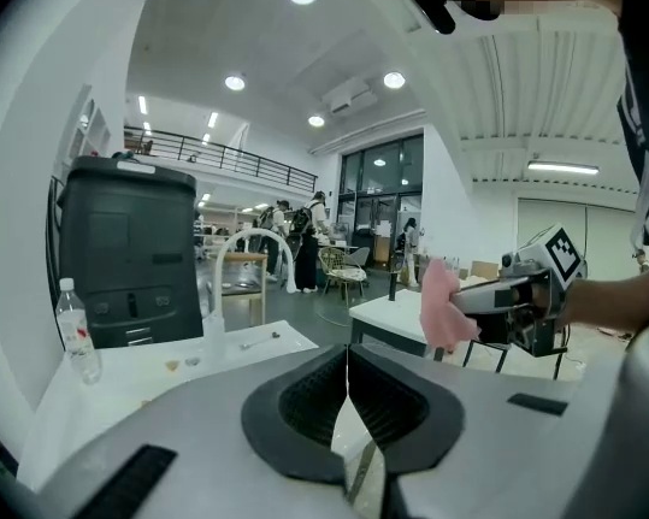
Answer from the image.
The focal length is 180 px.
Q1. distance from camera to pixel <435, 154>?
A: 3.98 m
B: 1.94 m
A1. A: 3.98 m

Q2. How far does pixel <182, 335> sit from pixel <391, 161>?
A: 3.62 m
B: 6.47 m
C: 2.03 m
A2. B: 6.47 m

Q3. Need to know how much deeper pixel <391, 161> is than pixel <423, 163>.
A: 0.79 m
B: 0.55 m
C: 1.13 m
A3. A: 0.79 m

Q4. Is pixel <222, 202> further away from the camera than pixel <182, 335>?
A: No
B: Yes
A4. B: Yes

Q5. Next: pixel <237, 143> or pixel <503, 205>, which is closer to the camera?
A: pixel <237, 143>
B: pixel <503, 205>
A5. B: pixel <503, 205>

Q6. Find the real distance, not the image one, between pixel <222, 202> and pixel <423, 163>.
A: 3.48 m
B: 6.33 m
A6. B: 6.33 m

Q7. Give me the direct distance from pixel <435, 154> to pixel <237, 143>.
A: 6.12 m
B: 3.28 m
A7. A: 6.12 m

